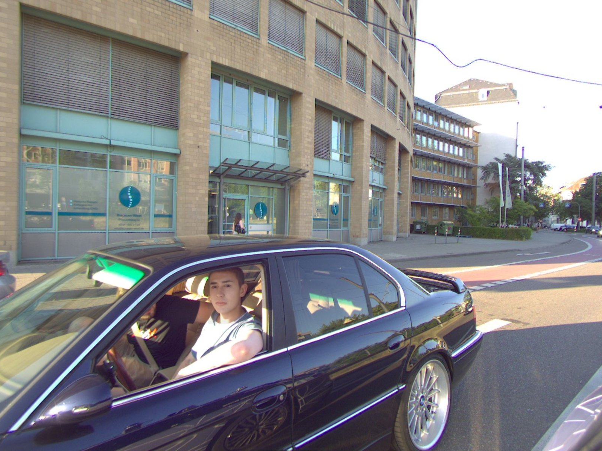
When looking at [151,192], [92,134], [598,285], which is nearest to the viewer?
[598,285]

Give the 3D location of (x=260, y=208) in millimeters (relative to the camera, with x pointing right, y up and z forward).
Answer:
(-1737, 707, 15882)

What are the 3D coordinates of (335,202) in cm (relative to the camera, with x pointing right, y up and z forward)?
(184, 119, 1995)

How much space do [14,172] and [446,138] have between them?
173 feet

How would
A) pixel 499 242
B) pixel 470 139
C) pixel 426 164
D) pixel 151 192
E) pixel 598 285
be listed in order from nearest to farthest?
pixel 598 285, pixel 151 192, pixel 499 242, pixel 426 164, pixel 470 139

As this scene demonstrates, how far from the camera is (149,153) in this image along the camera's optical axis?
1258 cm

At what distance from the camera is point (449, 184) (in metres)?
54.4

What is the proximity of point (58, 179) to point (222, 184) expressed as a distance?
5172mm

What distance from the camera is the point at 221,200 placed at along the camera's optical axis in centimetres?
1379

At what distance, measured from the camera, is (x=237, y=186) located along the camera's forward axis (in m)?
16.0

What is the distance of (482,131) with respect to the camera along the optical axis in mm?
62192

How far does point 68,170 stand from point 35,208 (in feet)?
4.57

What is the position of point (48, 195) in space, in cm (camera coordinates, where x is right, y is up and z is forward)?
(-750, 86, 1086)

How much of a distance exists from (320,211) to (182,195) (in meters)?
7.94

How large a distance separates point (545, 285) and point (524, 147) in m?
48.5

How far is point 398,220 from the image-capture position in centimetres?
3079

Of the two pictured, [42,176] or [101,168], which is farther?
[101,168]

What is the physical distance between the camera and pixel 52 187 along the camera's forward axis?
10876mm

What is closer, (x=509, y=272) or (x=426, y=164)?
(x=509, y=272)

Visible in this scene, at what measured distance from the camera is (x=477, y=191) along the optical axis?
62185 millimetres

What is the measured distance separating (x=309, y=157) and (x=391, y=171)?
10.5m

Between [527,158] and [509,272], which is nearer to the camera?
[509,272]

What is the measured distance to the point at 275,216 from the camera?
54.5 ft
